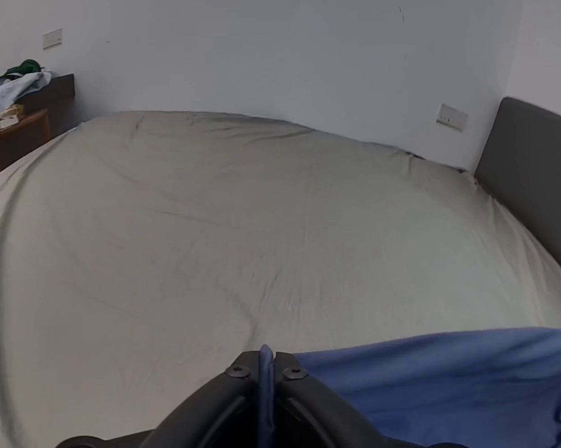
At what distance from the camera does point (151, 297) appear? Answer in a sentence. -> It's roughly 29.3 cm from the lens.
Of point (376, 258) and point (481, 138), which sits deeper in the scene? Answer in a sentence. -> Point (481, 138) is the farther one.
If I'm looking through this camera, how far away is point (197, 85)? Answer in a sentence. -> It's roughly 106.8 cm from the lens.
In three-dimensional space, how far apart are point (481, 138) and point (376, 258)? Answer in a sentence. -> I'd say 125.7 cm.
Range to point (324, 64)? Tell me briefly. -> Close to 99.6 cm.
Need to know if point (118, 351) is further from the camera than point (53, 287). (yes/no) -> No.
